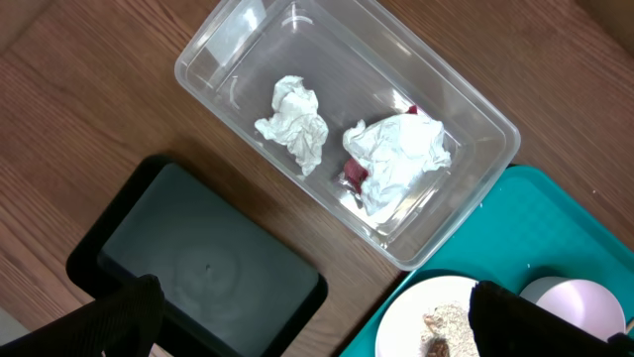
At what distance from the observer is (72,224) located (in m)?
0.407

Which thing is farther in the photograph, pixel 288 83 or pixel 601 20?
pixel 601 20

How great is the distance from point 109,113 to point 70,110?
4.9 cm

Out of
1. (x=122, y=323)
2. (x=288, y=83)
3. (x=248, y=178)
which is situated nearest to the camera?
(x=122, y=323)

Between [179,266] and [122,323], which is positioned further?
[179,266]

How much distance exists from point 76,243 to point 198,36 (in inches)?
12.19

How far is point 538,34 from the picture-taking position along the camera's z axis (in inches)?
16.77

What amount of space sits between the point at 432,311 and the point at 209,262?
0.296 meters

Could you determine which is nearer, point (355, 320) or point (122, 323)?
point (122, 323)

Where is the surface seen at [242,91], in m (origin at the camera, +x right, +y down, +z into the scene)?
(-0.097, -0.112, 0.410)

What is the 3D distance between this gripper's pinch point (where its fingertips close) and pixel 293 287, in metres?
0.340

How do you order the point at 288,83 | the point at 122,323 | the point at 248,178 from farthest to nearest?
the point at 248,178 > the point at 288,83 > the point at 122,323

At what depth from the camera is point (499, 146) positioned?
13.23 inches

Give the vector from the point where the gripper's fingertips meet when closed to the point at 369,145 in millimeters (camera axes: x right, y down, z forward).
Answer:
(58, -72, 267)

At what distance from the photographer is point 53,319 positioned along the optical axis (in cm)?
40.8

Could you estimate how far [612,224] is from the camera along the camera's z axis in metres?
0.435

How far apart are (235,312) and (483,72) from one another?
454 mm

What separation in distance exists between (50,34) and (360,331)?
0.546 m

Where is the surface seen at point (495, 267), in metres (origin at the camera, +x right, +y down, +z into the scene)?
(0.237, 0.117, 0.427)

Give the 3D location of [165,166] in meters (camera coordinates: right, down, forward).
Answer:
(-0.193, -0.017, 0.407)

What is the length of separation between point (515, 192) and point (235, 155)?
373 millimetres

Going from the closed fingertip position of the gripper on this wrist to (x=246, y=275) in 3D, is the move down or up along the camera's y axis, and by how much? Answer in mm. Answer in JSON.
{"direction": "down", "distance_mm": 89}

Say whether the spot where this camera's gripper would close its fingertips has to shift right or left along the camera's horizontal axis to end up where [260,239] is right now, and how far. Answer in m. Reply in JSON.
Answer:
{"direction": "left", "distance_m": 0.074}

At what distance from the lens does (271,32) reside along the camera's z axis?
0.408 meters

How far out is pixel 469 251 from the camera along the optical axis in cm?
42.5

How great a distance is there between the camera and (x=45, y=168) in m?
0.404

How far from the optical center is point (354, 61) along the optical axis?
413 millimetres
